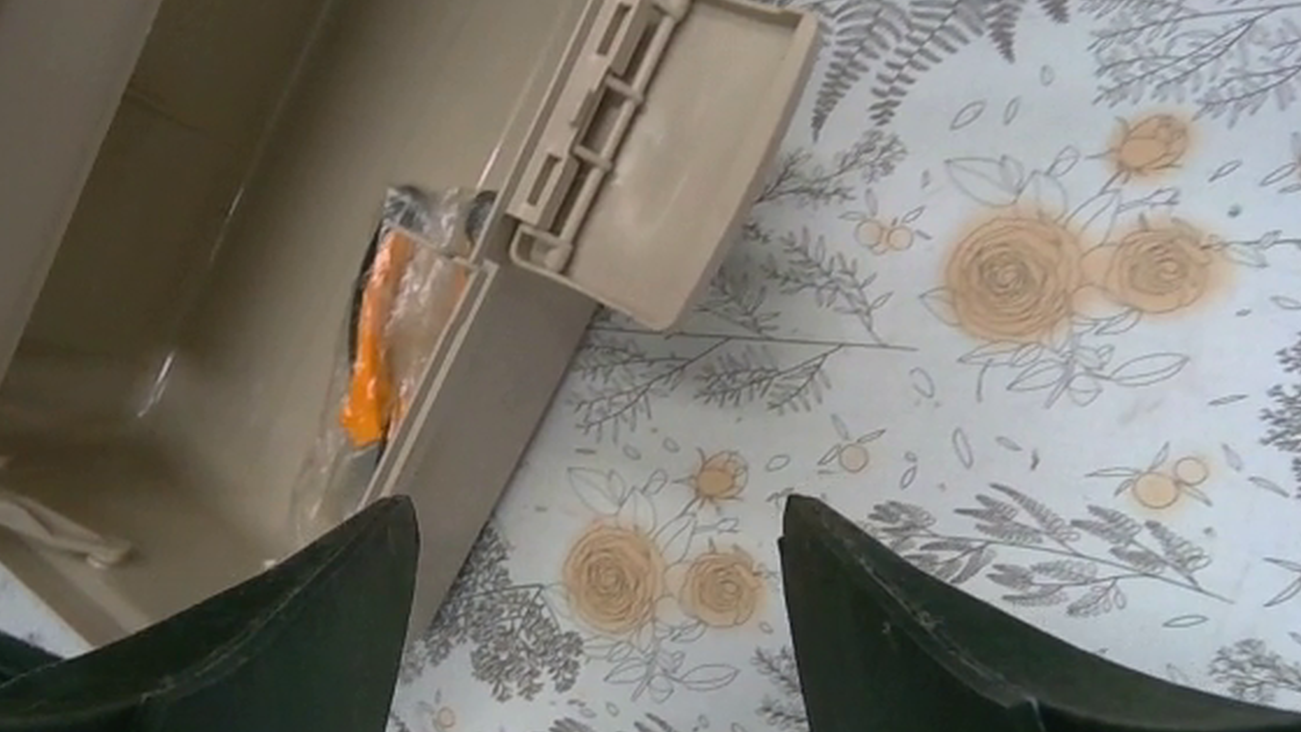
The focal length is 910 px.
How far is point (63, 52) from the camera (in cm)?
24.9
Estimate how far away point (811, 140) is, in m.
0.323
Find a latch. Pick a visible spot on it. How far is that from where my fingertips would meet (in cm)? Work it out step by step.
Where the fingertips would meet: at (596, 521), depth ≈ 14.9 cm
Latch: at (607, 89), depth ≈ 24.3 cm
Forward = object depth - fingertip depth = 24.3 - 14.9 = 9.4 cm
Right of the fingertips ≈ 0.2 cm
Down from the fingertips ≈ -10.3 cm
Distance = sqrt(forward^2 + right^2 + down^2) = sqrt(9.4^2 + 0.2^2 + (-10.3)^2) = 13.9 cm
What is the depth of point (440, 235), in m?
0.364
